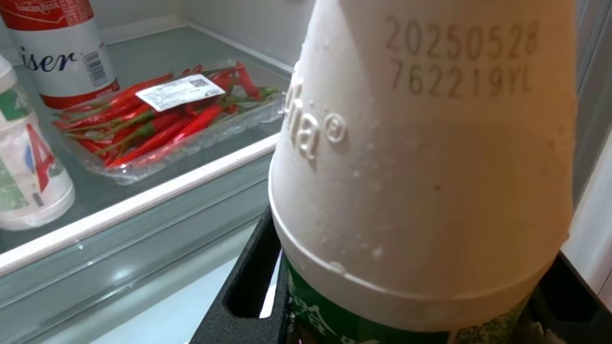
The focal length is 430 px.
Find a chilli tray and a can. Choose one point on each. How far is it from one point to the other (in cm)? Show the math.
Chilli tray: pixel (164, 116), depth: about 33.6 cm
Can: pixel (52, 30), depth: about 35.0 cm
Offset in the image plane: about 12.3 cm
Depth offset = 35.0 - 33.6 = 1.4 cm
Total distance = sqrt(offset in the image plane^2 + depth offset^2) = sqrt(12.3^2 + 1.4^2) = 12.4 cm
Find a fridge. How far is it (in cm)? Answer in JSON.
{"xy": [211, 4], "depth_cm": 53.7}
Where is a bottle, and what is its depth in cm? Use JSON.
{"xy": [423, 163], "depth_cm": 5.9}
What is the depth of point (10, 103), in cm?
23.0
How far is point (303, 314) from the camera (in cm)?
8.7
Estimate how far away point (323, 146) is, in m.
0.064
